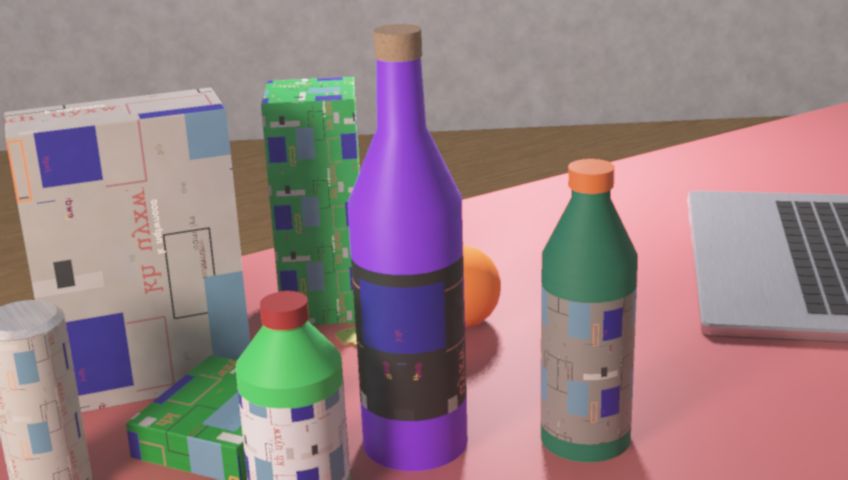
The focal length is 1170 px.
how far apart the bottle seen at (292, 397) and the box seen at (312, 189)
(in millimetres) Roughly is fine. Spell it out.

Two hundred eighty-three millimetres.

How far from the camera would you say the bottle seen at (292, 397) is? (in millimetres) Roughly is fine. Spell it out.

Seven hundred twenty-seven millimetres.

Where along the depth axis is the box seen at (312, 189), counting from the camera? (in millimetres) Roughly is fine. Spell it out.

Nine hundred seventy-two millimetres.

Can you tell how far the surface at (393, 175) is from the camera? (in millimetres) Roughly is fine. Spell it out.

Seven hundred thirty-nine millimetres.

